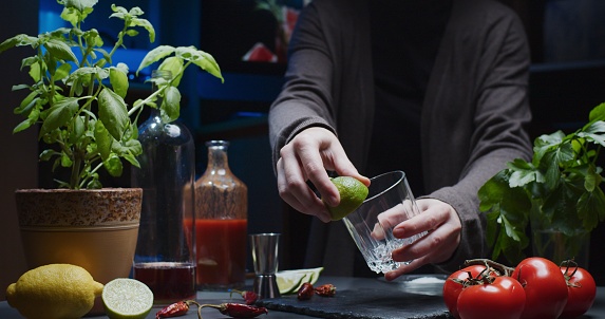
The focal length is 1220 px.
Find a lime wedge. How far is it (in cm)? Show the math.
Location: (296, 279)
Opposite edges: (278, 284), (322, 269)
Span in pixels = √((322 - 278)² + (284 - 269)²) = 46 px
Real span ≈ 6.3 cm
Distance from the camera = focal length · real span / span in pixels = 1220 · 6.3 / 46 = 167.1 cm
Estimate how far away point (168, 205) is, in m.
1.58
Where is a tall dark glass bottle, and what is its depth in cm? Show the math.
Location: (167, 208)
Opposite edges: (163, 71), (167, 303)
Span in pixels = √((167 - 163)² + (303 - 71)²) = 232 px
Real span ≈ 30.0 cm
Distance from the camera = focal length · real span / span in pixels = 1220 · 30.0 / 232 = 157.8 cm
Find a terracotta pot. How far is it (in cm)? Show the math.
Location: (81, 229)
Opposite edges: (19, 219), (136, 238)
Span in pixels = √((136 - 19)² + (238 - 219)²) = 119 px
Real span ≈ 14.0 cm
Distance from the camera = focal length · real span / span in pixels = 1220 · 14.0 / 119 = 143.5 cm
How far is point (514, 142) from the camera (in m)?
1.99
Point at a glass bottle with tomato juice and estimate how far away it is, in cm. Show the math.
Location: (220, 223)
Opposite edges: (219, 141), (221, 288)
Span in pixels = √((221 - 219)² + (288 - 141)²) = 147 px
Real span ≈ 21.1 cm
Distance from the camera = focal length · real span / span in pixels = 1220 · 21.1 / 147 = 175.1 cm
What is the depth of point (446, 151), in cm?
212.0
